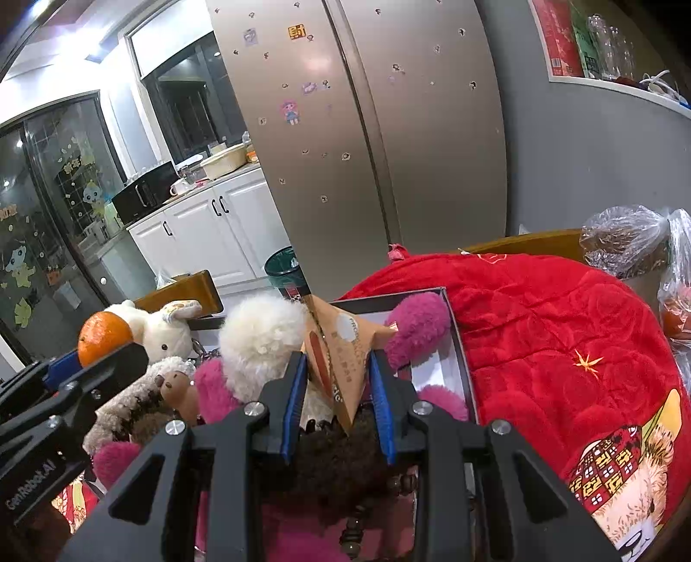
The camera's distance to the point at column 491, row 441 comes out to 6.0 centimeters.
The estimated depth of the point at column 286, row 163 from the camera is 85.2 centimeters.
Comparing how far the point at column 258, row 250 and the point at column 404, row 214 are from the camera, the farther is the point at column 258, row 250.
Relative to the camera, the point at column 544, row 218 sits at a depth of 68.9 centimeters.
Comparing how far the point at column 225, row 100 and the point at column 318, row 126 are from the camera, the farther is the point at column 225, row 100.
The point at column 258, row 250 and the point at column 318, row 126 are 97.1 centimeters apart.
